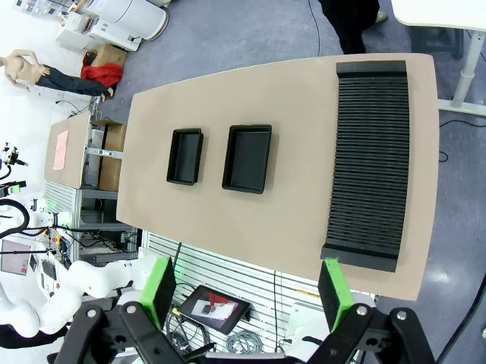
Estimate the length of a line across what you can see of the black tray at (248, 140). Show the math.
True span: about 12.4 cm
Edge pixels: (226, 154), (267, 160)
Span in pixels = sqrt((267 - 226)^2 + (160 - 154)^2) = 41 px
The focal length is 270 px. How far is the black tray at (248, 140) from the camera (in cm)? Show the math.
Distance = focal length * true span / span in pixels = 270 * 12.4 / 41 = 81.7 cm
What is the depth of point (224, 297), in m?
0.94
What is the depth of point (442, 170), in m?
1.16
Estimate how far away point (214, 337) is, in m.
0.99
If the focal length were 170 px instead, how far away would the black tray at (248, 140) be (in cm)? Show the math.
Distance = focal length * true span / span in pixels = 170 * 12.4 / 41 = 51.4 cm
